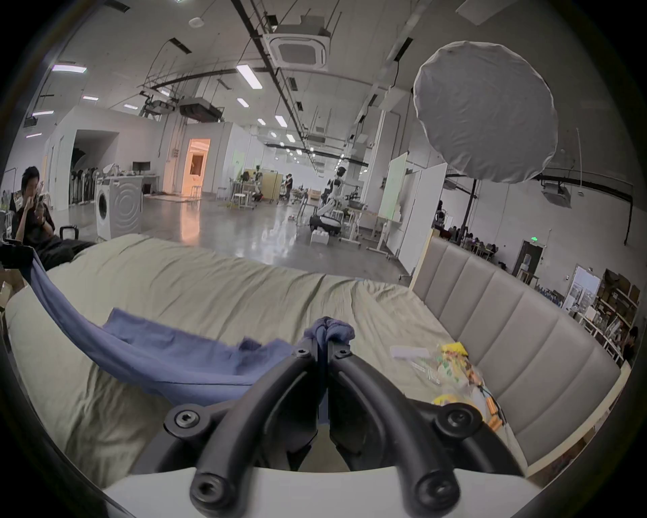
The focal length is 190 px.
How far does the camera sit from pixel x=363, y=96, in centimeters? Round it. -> ~485 cm
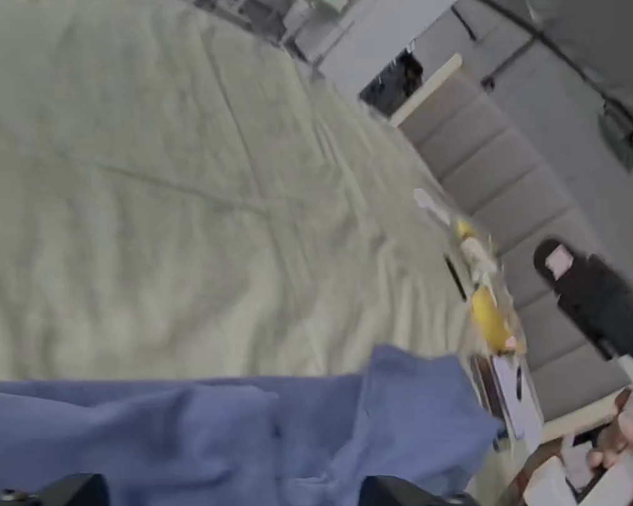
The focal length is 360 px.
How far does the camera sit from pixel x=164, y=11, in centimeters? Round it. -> ~58 cm
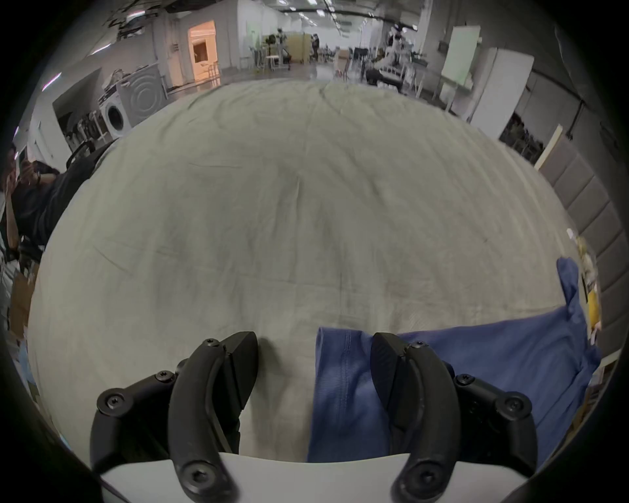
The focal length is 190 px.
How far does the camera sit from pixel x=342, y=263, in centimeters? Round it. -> ~13 cm
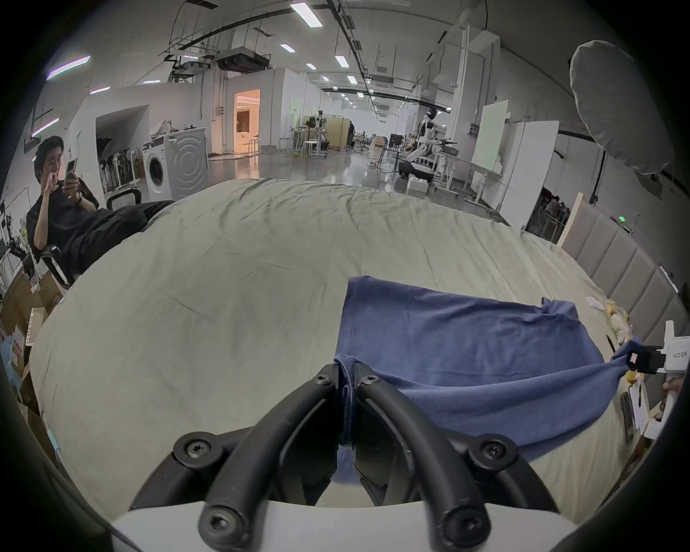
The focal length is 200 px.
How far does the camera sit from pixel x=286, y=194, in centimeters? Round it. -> ~66 cm
